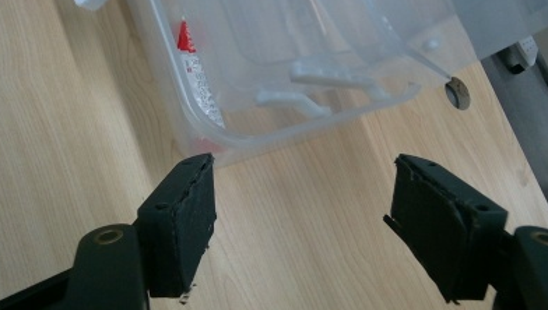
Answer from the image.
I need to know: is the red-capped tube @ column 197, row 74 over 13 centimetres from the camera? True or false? true
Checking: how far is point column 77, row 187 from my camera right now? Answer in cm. around 21.4 centimetres
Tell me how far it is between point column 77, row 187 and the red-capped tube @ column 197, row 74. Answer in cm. around 12.3 centimetres
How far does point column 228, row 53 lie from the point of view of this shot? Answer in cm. around 26.3 centimetres
